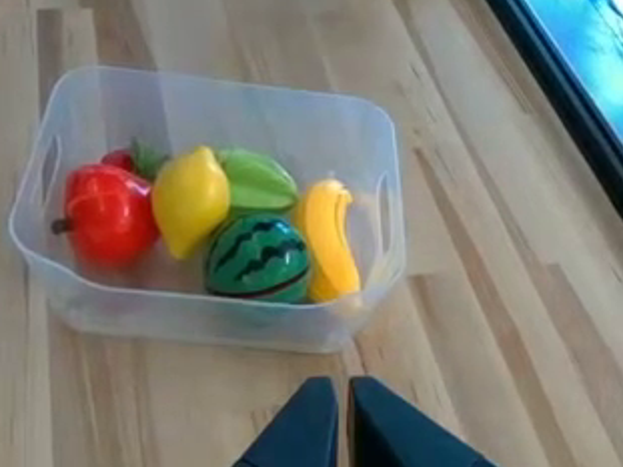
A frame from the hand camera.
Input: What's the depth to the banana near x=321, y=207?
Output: 15.7 in
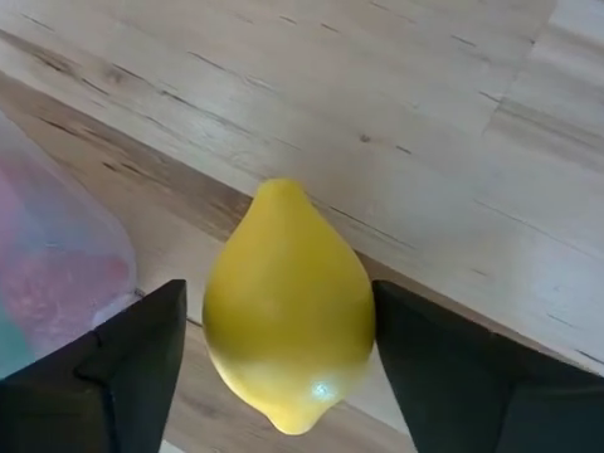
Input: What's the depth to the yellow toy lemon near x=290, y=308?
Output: 3.5 in
